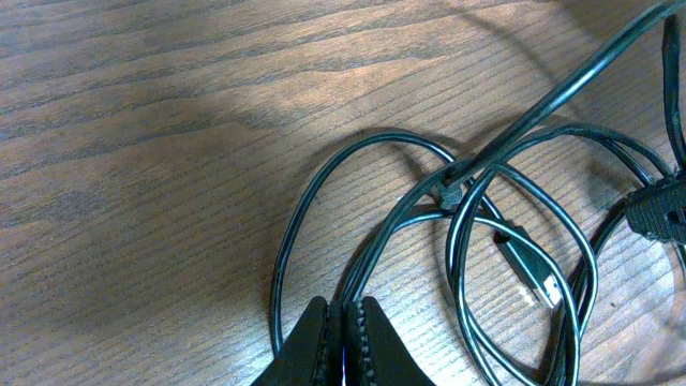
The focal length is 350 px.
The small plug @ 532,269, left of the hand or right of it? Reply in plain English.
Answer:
To line up with the small plug @ 532,269, the gripper must shift right.
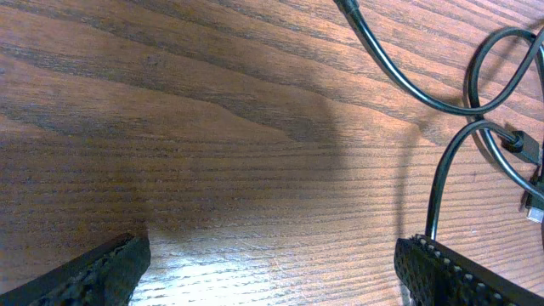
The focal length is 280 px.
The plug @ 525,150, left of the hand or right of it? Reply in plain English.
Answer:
To line up with the plug @ 525,150, the gripper must shift right.
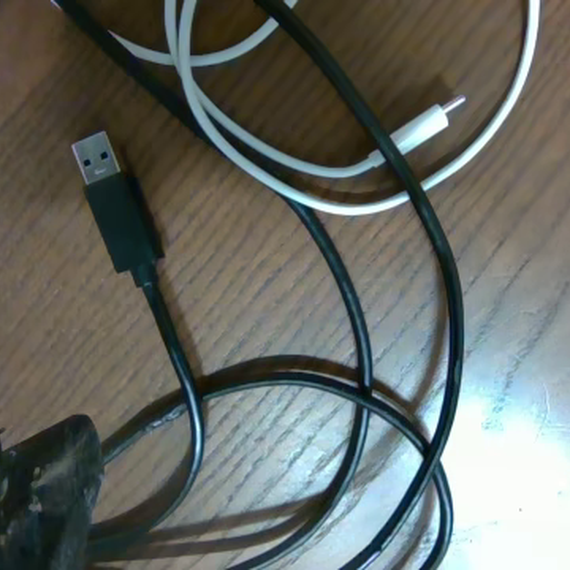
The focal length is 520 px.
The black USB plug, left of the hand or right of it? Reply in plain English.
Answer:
To line up with the black USB plug, the gripper must shift left.
